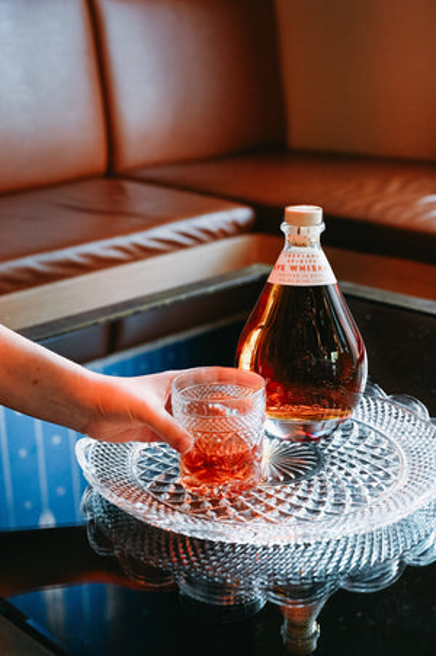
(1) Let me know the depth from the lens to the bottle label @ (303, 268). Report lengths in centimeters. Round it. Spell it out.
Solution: one hundred thirteen centimetres
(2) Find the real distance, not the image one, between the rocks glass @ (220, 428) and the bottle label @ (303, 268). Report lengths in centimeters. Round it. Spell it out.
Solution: seventeen centimetres
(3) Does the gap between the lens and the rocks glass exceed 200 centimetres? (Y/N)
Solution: N
